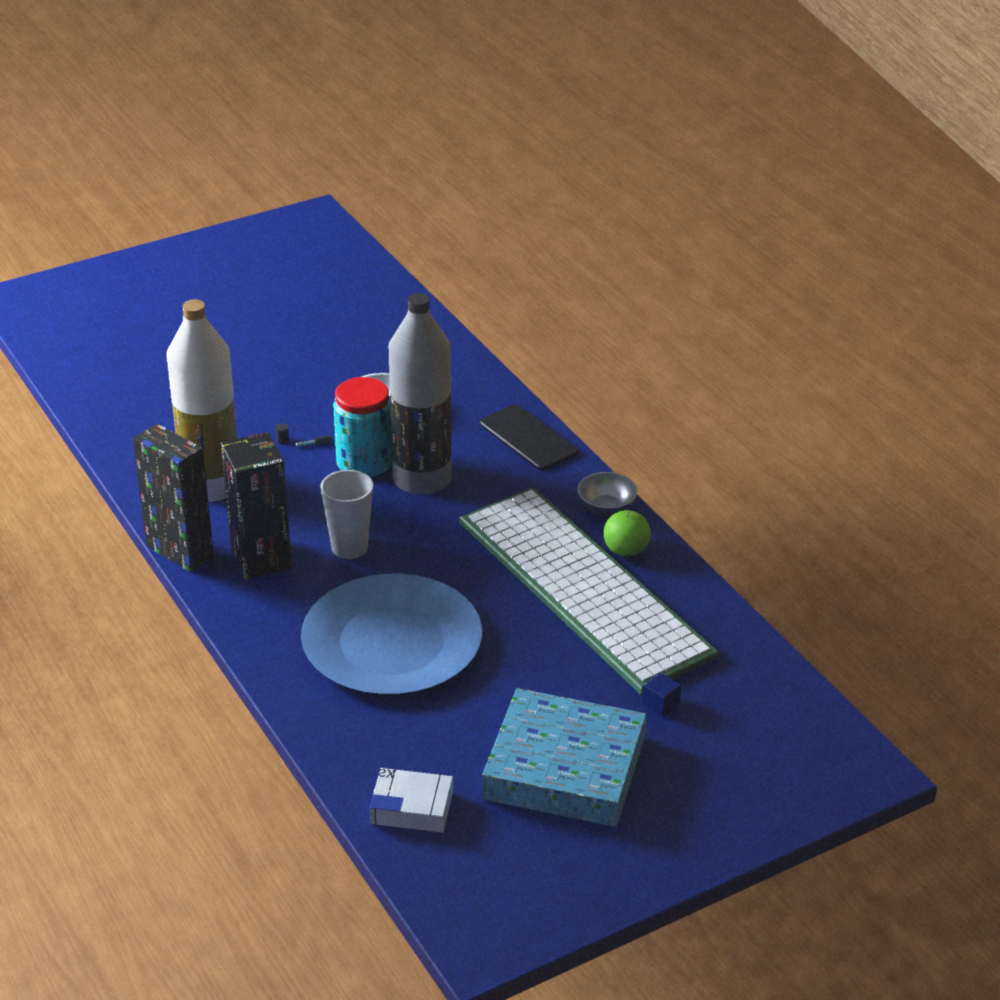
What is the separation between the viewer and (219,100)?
5752 mm

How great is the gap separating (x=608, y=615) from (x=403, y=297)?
0.89 m

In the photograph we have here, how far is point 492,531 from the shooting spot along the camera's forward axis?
289.3 cm

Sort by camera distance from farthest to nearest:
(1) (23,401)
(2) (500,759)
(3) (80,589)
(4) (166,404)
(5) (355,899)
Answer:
1. (1) (23,401)
2. (3) (80,589)
3. (5) (355,899)
4. (4) (166,404)
5. (2) (500,759)

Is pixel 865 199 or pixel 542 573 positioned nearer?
pixel 542 573

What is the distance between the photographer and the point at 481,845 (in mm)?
2442

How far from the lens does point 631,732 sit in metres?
2.54

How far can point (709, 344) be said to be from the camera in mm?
4780

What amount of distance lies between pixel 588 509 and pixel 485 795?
1.918ft

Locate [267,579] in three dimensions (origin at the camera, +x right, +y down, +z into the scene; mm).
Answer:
(-325, 111, 2831)

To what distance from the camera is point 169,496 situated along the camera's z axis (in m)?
2.78

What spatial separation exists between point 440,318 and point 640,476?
111.1 cm

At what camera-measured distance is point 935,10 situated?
5.55 m

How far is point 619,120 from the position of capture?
5.67 metres

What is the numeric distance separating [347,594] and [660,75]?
11.374 ft

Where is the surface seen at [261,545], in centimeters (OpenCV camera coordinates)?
(-33.0, 6.3, 280.4)

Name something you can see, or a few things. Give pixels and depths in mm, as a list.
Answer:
- box (564,757): 2499 mm
- jar (363,426): 2953 mm

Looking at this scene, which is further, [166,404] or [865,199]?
[865,199]
